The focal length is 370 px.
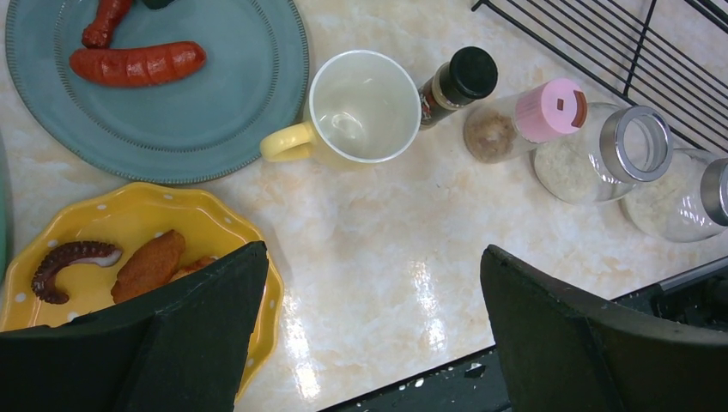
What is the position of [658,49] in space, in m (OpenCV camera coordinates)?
(0.375, -0.204, 0.476)

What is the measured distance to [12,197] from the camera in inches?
11.11

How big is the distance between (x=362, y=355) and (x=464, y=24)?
36.0cm

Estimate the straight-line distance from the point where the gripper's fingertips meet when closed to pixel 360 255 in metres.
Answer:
0.209

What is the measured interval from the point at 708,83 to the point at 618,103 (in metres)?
0.159

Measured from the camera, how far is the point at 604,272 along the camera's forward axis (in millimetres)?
437

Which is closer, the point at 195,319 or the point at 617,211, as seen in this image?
the point at 195,319

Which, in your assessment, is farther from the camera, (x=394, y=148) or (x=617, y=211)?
(x=617, y=211)

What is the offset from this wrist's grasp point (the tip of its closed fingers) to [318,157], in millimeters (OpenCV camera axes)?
(-41, -57, 143)

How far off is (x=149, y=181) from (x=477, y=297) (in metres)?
0.325

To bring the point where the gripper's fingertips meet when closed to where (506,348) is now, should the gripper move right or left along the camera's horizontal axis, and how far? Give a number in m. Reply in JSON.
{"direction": "right", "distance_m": 0.044}

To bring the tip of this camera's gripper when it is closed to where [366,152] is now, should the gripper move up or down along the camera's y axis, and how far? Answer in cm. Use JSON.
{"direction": "up", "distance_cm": 6.9}

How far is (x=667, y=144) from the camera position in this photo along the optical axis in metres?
0.333

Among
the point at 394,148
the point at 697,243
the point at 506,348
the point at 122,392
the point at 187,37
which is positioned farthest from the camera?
the point at 697,243

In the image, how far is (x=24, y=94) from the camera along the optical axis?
10.75 inches

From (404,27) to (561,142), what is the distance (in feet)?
0.645

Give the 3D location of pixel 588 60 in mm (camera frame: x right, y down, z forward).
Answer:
(264, -176, 444)

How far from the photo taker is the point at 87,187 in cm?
29.6

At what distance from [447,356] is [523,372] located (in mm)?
293

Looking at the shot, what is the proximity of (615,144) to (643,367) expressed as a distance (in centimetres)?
31.9

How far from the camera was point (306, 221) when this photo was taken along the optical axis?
13.55 inches

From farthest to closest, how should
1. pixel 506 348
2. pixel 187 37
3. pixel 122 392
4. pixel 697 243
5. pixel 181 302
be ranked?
pixel 697 243 → pixel 187 37 → pixel 506 348 → pixel 181 302 → pixel 122 392

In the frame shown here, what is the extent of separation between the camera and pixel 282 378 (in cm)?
33.1

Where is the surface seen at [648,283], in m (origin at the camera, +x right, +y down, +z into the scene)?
(0.346, 0.096, 0.455)

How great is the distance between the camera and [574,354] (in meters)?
0.079

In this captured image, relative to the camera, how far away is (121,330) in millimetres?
67

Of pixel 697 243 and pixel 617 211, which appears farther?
pixel 697 243
